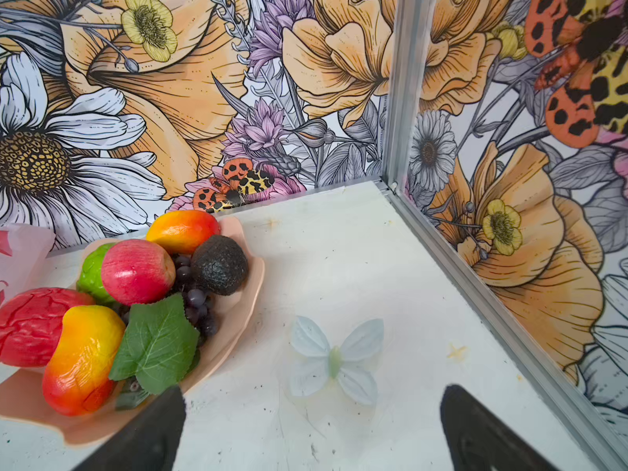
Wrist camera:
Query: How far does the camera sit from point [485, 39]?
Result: approximately 303 mm
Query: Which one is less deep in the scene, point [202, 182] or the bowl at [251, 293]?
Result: the bowl at [251, 293]
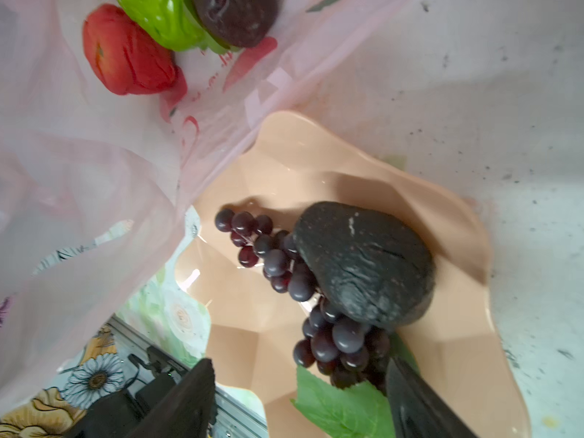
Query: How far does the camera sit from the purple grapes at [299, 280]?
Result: approximately 161 mm
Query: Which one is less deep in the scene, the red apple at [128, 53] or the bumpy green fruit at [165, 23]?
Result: the bumpy green fruit
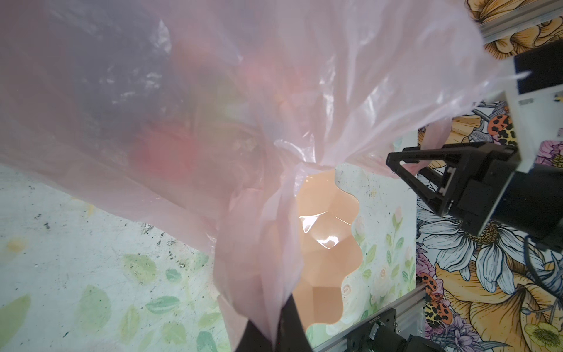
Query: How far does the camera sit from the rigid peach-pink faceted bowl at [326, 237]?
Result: approximately 372 mm
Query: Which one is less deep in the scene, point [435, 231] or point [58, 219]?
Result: point [58, 219]
